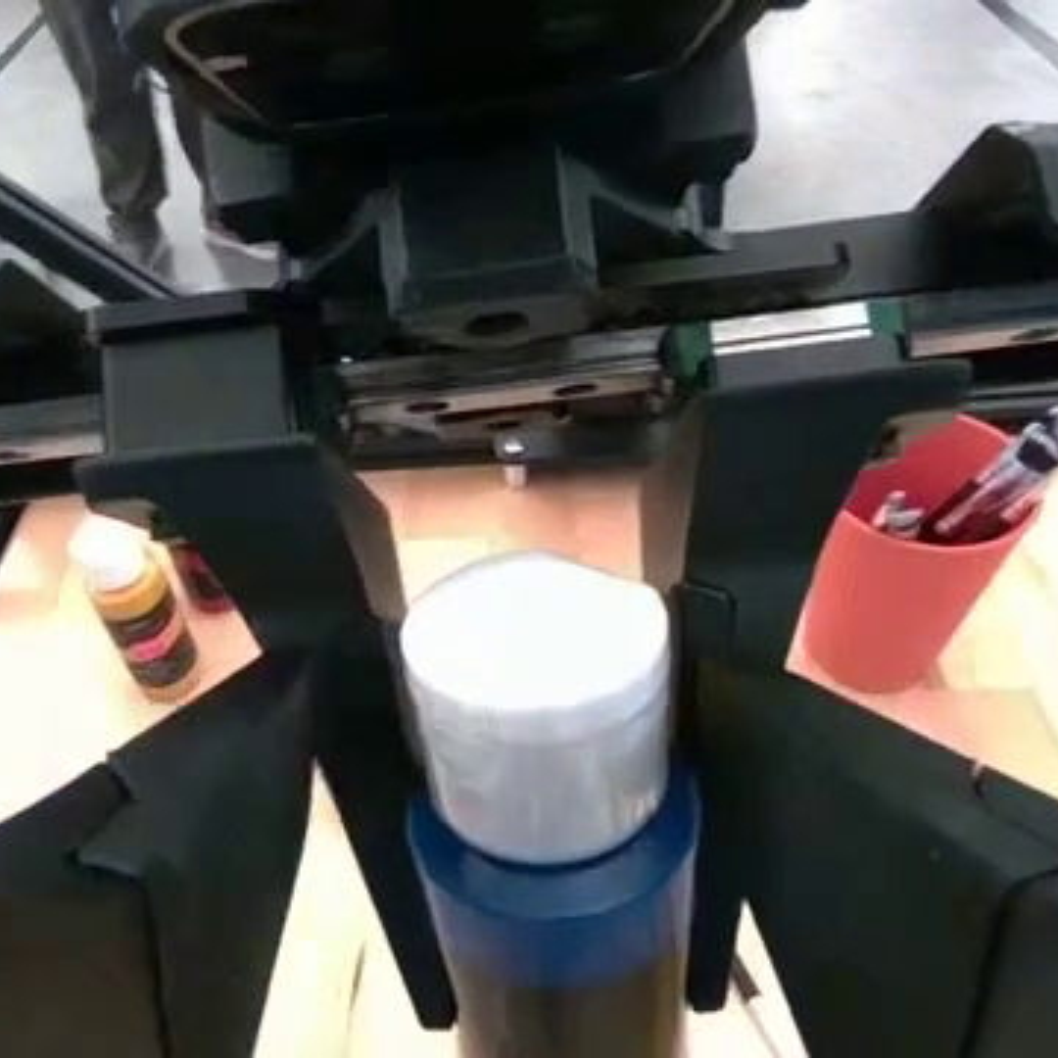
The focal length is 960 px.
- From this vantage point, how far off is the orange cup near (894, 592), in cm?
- About 36.3 cm.
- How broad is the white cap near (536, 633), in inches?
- About 0.9 in.
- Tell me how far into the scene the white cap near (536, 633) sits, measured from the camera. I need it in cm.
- About 9.2 cm.
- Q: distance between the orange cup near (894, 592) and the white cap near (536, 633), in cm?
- About 31.9 cm.
